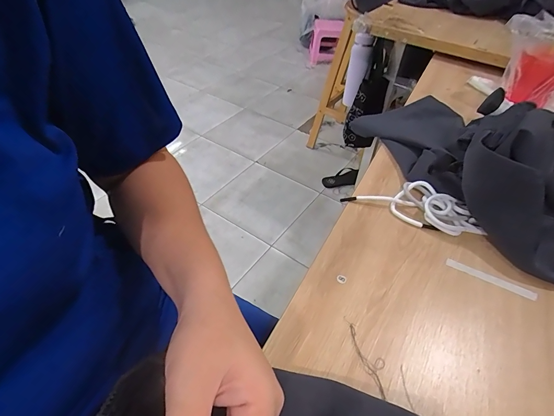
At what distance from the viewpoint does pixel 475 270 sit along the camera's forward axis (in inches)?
15.68

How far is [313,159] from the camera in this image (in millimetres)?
1826

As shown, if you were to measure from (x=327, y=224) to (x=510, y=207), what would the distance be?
41.72 inches

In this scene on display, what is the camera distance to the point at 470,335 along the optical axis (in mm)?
341

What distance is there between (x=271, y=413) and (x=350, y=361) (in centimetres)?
17.0

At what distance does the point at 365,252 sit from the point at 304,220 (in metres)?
1.079

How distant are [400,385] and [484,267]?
194 mm

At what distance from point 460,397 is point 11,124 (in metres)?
0.405

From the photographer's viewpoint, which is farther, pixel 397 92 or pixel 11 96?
pixel 397 92

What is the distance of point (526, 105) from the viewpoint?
1.404 feet

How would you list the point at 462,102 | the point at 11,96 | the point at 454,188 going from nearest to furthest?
the point at 11,96 < the point at 454,188 < the point at 462,102

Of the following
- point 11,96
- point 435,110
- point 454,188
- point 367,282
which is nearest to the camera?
point 11,96

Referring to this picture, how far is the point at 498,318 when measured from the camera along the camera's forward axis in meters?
0.354

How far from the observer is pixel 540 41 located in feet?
2.035

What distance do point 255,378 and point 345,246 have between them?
26.2 cm

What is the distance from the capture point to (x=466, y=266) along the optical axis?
0.402 m

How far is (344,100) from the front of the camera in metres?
1.342

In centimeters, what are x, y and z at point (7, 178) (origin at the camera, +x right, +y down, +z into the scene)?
(-13.9, -1.5, 16.9)

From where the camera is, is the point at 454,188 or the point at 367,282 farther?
the point at 454,188

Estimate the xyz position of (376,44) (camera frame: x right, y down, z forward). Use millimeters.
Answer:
(344, -568, 1137)

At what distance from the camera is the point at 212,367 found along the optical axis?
17.5 cm

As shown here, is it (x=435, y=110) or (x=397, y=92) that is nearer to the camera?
(x=435, y=110)

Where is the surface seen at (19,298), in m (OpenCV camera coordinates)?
(-0.148, 0.052, 0.189)
